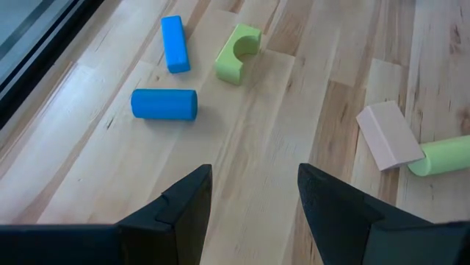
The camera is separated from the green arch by 27 cm.
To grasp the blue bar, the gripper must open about 3 cm.
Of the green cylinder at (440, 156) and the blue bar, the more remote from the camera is the blue bar.
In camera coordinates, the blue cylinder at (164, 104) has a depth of 24 cm.
